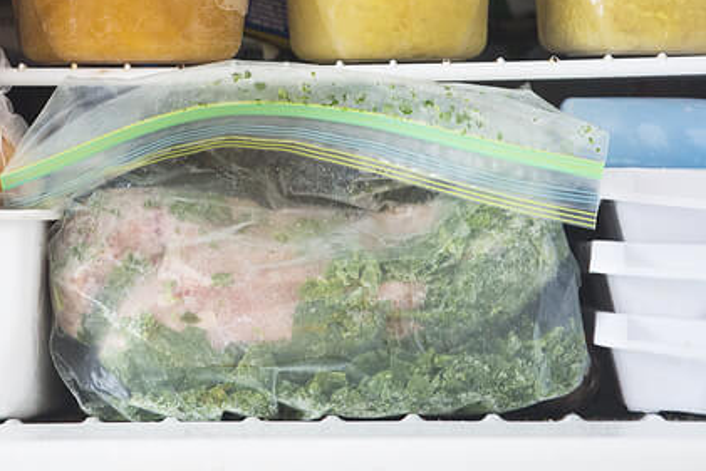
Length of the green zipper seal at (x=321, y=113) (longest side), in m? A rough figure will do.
0.25 meters
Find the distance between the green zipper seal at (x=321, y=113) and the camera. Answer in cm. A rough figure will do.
90 centimeters
